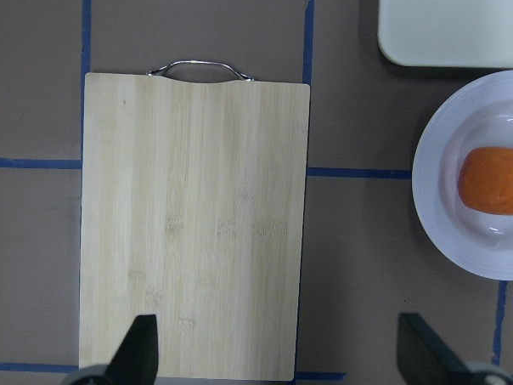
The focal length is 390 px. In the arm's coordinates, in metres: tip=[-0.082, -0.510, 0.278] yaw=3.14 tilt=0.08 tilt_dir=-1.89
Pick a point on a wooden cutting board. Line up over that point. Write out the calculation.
Wooden cutting board: at (194, 166)
Spot straight below the gripper: (250, 226)
Error right in the image ≈ -0.059 m
Error up in the image ≈ 0.068 m
Image right, in the arm's axes = (cos(yaw), sin(yaw)) = (cos(3.14), sin(3.14)) = (-1.000, 0.002)
Image up, in the arm's axes = (-sin(yaw), cos(yaw)) = (-0.002, -1.000)
Move = error right × image right + error up × image up = -0.059 × (-1.000, 0.002) + 0.068 × (-0.002, -1.000) = (0.059, -0.068) m
Target = tip + move = (-0.082, -0.510) + (0.059, -0.068) = (-0.023, -0.578) m
Length of the move = √(0.059² + (-0.068)²) = 0.090 m
Lined up to begin with (within 0.02 m)? 0.090 ≥ 0.02, so no
